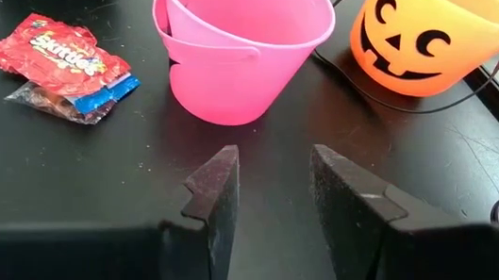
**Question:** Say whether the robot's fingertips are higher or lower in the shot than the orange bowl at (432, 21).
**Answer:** Lower

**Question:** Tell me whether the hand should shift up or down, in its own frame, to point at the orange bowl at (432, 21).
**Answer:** Up

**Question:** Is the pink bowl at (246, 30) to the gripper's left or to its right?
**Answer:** Left

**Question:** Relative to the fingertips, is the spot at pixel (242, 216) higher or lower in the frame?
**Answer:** Lower

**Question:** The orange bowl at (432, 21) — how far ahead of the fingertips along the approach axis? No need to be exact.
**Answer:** 23 cm

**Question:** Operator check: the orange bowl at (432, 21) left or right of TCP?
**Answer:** Right

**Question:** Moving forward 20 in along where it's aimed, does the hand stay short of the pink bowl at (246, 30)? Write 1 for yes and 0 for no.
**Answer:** 0

